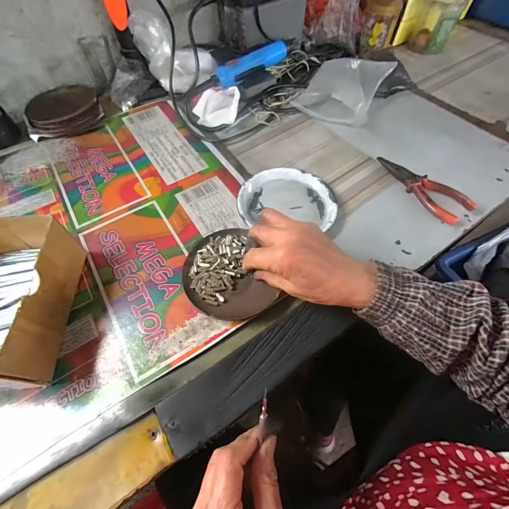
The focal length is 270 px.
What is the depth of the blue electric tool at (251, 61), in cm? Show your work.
Edge pixels: (218, 80), (287, 47)
Actual span across the view ≈ 14.1 cm
Span in the image = √((287 - 218)² + (80 - 47)²) = 76 px
Depth = focal length · actual span / span in the image = 270 · 14.1 / 76 = 50.1 cm
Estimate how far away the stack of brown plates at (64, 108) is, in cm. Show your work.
Edge pixels: (24, 111), (103, 111)
Actual span across the view ≈ 14.2 cm
Span in the image = 103 - 24 = 79 px
Depth = focal length · actual span / span in the image = 270 · 14.2 / 79 = 48.5 cm
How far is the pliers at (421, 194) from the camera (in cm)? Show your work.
Edge pixels: (386, 159), (467, 210)
Actual span across the view ≈ 14.0 cm
Span in the image = √((467 - 386)² + (210 - 159)²) = 96 px
Depth = focal length · actual span / span in the image = 270 · 14.0 / 96 = 39.4 cm
